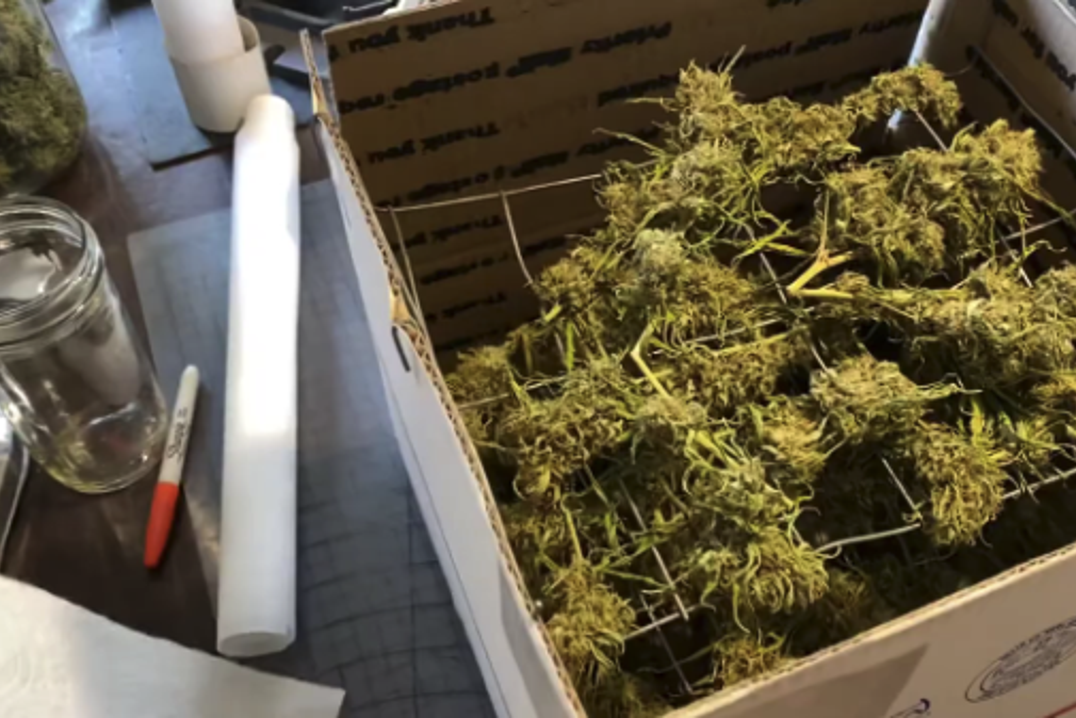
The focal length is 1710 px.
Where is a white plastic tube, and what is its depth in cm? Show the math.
Location: (261, 390)
Opposite edges: (256, 655), (269, 96)
Span in pixels = sqrt((269 - 256)^2 + (655 - 96)^2) = 559 px
True span: about 31.2 cm
Distance from the camera = focal length * true span / span in pixels = 1710 * 31.2 / 559 = 95.4 cm
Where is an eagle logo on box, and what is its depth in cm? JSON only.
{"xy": [1034, 657], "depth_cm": 74.7}
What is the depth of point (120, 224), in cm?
108.9
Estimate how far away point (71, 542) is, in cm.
94.6
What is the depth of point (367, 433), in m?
1.003
